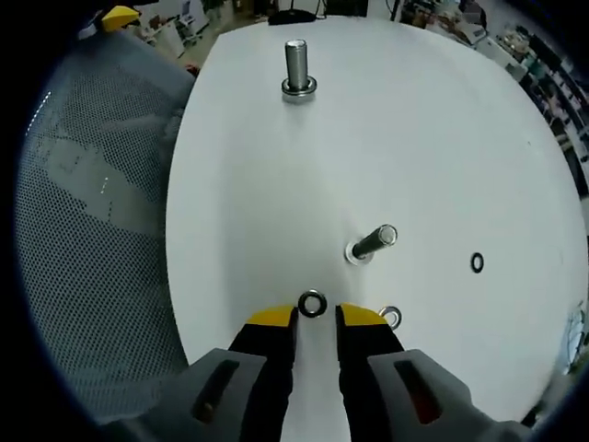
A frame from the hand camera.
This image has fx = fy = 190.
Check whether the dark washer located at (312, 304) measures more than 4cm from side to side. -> No.
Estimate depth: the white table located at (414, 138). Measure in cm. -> Maybe 16.4cm.
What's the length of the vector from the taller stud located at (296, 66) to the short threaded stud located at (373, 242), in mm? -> roughly 167mm
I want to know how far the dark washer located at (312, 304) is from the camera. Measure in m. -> About 0.128m.
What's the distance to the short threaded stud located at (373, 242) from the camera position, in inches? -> Around 3.5in.
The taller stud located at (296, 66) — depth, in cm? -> Approximately 13.9cm.
